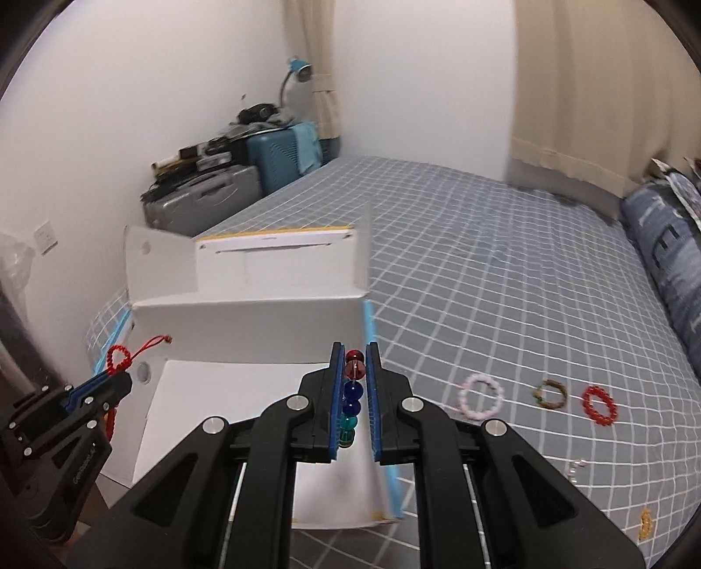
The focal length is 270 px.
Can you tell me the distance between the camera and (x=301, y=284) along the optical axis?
517mm

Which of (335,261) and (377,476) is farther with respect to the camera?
(335,261)

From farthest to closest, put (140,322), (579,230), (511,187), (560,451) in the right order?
1. (511,187)
2. (579,230)
3. (140,322)
4. (560,451)

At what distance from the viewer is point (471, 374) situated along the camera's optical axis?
1.134ft

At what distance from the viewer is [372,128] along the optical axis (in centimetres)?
115.0

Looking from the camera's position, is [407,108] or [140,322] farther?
[407,108]

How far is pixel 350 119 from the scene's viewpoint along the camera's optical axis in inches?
45.92

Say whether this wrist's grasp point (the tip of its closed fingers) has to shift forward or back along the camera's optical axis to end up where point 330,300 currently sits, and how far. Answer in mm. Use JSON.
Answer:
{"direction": "forward", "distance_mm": 168}

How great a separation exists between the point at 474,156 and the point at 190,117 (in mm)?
1215

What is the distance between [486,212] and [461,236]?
0.225 m

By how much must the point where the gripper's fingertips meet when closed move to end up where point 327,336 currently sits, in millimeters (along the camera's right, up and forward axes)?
(-39, -28, 202)

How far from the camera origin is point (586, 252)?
2.097ft

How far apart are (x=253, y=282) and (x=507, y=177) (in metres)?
1.080

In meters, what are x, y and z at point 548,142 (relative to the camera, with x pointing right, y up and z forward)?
(0.727, 0.546, 0.729)

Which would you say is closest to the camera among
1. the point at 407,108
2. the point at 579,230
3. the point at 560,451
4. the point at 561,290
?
the point at 560,451

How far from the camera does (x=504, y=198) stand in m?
0.889

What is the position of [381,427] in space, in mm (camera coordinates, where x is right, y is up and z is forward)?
(7, -39, 66)

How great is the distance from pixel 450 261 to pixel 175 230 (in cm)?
82.1

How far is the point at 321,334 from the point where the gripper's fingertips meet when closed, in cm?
20.6

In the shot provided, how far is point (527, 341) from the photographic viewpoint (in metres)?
0.390

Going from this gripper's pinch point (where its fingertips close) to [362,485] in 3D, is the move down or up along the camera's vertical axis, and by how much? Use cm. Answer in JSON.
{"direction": "down", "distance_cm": 18.0}

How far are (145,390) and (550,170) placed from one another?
140.9 cm

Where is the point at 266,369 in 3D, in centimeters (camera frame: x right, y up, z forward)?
(-12.9, -12.0, 35.4)

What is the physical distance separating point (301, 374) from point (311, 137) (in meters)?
1.115

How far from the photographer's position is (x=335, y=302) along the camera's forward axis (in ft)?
0.982

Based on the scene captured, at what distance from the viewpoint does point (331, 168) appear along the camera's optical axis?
1.144 m

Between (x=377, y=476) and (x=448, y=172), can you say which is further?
(x=448, y=172)
